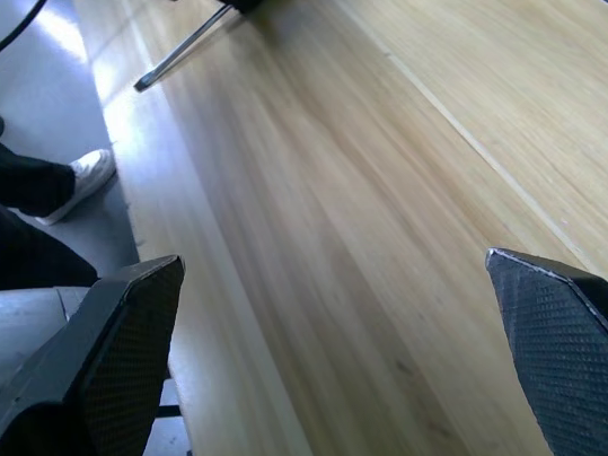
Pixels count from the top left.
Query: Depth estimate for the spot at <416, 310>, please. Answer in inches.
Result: 7.9 in
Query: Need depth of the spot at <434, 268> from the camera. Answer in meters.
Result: 0.205 m
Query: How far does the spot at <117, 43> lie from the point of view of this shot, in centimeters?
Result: 38.6 cm
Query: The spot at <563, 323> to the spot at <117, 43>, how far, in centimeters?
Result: 41.4 cm
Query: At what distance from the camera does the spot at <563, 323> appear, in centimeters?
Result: 7.5 cm
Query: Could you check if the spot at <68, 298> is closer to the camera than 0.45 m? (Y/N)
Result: Y
